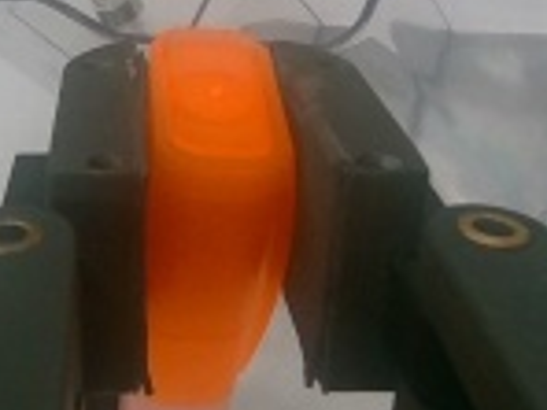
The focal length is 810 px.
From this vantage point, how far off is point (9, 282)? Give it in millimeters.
Point (9, 282) lies at roughly 65 millimeters from the camera.

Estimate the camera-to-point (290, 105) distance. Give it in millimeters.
Point (290, 105) has a depth from the camera of 95 millimeters.

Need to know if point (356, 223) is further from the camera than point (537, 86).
No.

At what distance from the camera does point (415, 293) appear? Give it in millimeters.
Point (415, 293) appears at a camera distance of 79 millimeters.

